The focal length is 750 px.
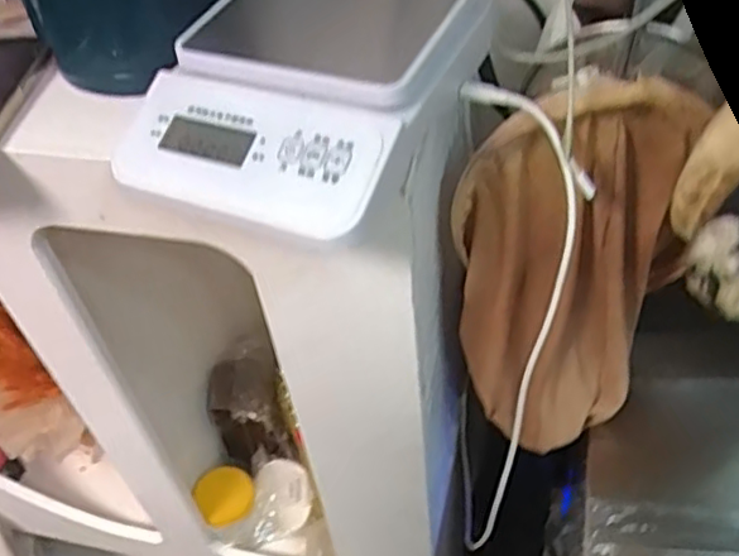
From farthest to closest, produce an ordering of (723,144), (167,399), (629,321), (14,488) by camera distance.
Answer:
(14,488) > (167,399) > (629,321) > (723,144)

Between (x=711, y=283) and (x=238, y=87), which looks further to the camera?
(x=238, y=87)

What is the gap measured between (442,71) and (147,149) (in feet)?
0.569

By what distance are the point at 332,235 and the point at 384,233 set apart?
53 mm

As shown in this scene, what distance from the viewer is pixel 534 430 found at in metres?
0.568

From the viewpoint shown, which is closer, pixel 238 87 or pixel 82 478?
pixel 238 87

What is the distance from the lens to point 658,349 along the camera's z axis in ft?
2.417

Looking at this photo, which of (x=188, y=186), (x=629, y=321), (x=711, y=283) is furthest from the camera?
(x=629, y=321)

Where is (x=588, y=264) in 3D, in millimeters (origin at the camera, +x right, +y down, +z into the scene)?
(149, -9, 512)

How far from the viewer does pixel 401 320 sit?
0.497 metres

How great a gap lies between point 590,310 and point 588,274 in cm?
2.7

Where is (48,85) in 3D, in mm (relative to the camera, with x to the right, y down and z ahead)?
(-221, -133, 518)

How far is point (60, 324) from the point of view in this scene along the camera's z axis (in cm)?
61.6

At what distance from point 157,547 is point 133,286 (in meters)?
0.454

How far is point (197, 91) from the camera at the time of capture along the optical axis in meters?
0.429

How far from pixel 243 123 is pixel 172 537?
28.06 inches

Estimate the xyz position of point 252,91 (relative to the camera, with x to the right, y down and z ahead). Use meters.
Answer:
(-0.065, -0.103, 0.417)

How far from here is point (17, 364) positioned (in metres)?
0.921

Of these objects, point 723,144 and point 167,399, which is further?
point 167,399

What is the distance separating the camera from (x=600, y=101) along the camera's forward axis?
442 mm

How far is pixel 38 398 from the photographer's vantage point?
0.928 meters

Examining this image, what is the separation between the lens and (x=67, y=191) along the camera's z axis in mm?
487

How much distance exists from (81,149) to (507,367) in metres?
0.340
